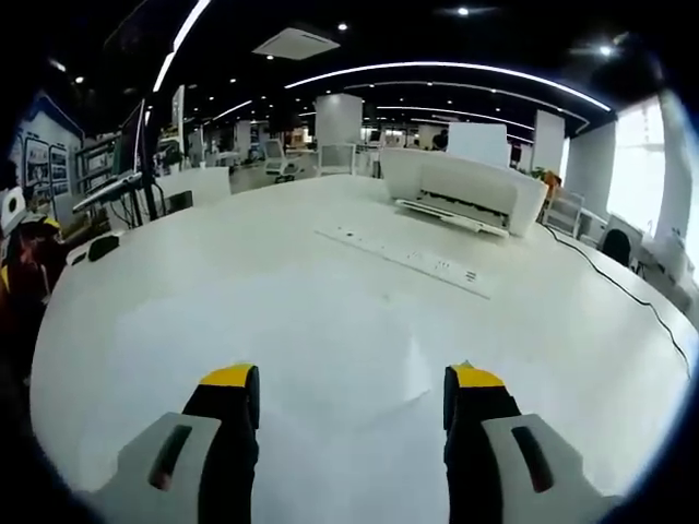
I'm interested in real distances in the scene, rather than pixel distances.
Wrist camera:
how far is it pixel [330, 358] to pixel [212, 123]
About 628.2 cm.
Does pixel [521, 132] or pixel [330, 358] sit farther from the camera?
Pixel [521, 132], it's more distant.
Going by depth from the camera, is pixel [256, 198] the nearer one relative to pixel [354, 159]?
Yes.
